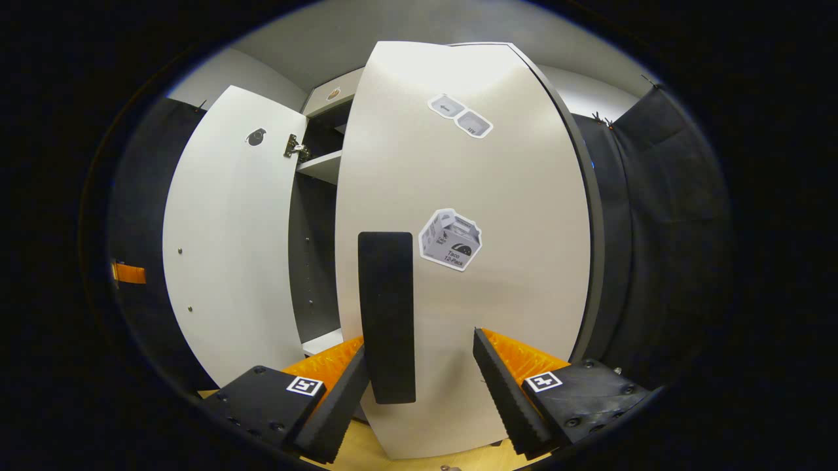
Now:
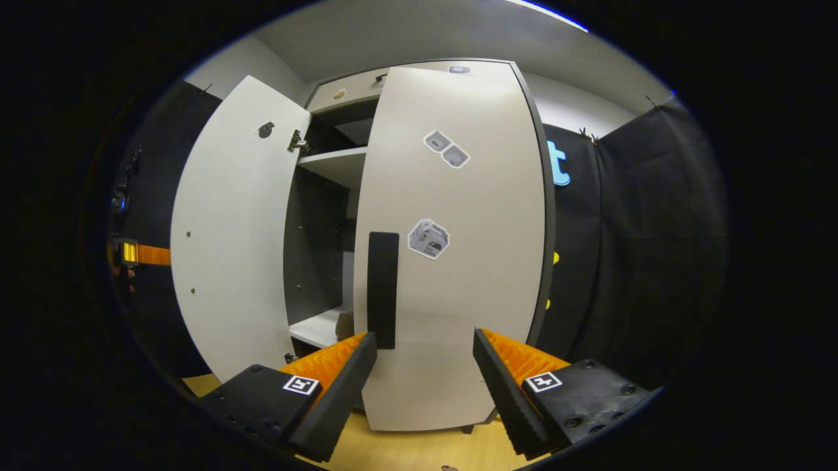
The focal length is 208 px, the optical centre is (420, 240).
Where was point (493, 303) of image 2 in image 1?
[538, 315]
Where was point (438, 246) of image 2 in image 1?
[467, 249]
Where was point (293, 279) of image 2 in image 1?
[304, 294]
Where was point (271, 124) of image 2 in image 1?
[262, 131]
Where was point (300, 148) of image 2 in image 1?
[298, 153]
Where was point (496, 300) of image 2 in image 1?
[542, 311]
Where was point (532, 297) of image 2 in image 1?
[584, 303]
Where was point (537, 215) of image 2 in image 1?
[580, 197]
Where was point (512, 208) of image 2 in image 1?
[551, 190]
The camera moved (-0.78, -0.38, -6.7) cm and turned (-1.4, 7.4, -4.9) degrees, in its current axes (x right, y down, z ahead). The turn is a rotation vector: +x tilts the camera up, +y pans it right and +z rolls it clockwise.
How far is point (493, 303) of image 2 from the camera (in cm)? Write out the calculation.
In image 1: (538, 315)
Lens distortion: too large to triangulate
Depth by eye ≈ 27.2 cm
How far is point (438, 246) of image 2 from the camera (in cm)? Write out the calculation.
In image 1: (467, 249)
Lens distortion: small
Corrected for the turn = (467, 249) rotated by (1.4, -7.4, 4.9) degrees = (439, 247)
Parallax in x = 439 − 438 = 1 px, too small to triangulate
Depth by eye ≈ 28.1 cm
